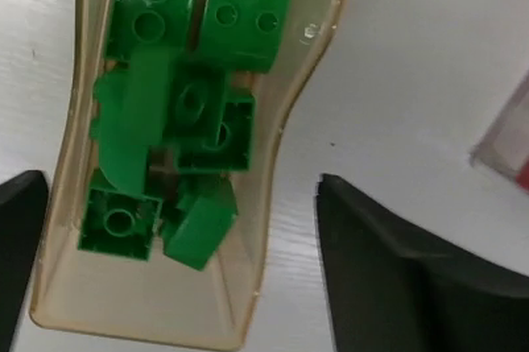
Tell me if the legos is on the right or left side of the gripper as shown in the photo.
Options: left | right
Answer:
right
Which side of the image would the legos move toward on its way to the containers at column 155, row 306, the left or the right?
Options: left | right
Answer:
left
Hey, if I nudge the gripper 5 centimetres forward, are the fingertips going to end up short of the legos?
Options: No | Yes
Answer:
Yes
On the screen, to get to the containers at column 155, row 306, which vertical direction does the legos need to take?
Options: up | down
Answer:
down
